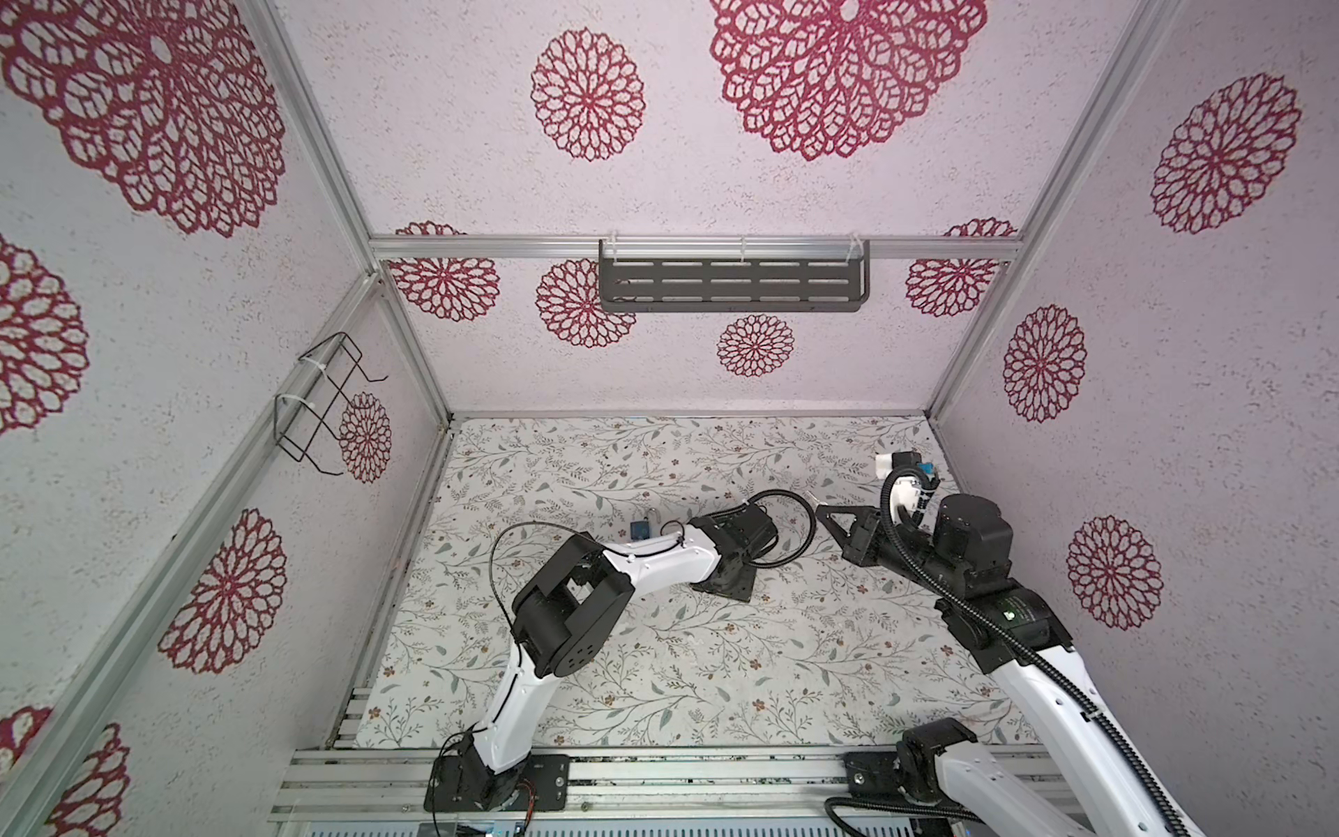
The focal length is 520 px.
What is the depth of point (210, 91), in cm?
63.7
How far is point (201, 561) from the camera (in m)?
0.591
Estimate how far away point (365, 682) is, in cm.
86.2
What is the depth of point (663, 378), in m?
1.217
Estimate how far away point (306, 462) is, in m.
0.741
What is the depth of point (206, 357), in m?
0.632
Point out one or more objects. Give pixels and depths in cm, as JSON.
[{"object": "aluminium base rail", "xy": [648, 786], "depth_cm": 76.6}]
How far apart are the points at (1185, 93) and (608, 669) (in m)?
1.144
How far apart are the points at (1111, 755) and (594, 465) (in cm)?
91.5
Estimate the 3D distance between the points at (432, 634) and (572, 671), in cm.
47.4
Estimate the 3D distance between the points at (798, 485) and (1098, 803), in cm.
73.0
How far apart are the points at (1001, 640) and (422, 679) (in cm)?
82.5
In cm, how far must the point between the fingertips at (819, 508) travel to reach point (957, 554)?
19.7
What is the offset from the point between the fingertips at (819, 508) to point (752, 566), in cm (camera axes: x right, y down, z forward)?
-6.6, 10.9, 15.6
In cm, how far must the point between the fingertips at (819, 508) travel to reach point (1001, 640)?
26.9
